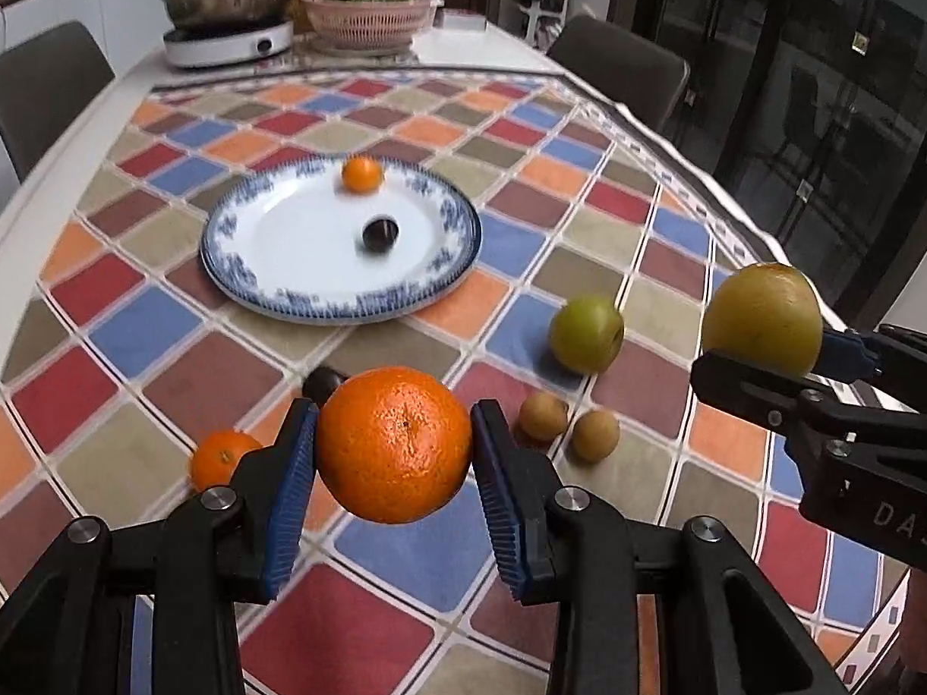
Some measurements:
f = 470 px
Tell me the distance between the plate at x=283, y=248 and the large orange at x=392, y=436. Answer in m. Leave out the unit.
0.273
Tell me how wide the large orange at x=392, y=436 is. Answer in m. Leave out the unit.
0.036
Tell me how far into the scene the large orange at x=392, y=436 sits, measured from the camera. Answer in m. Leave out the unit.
0.098
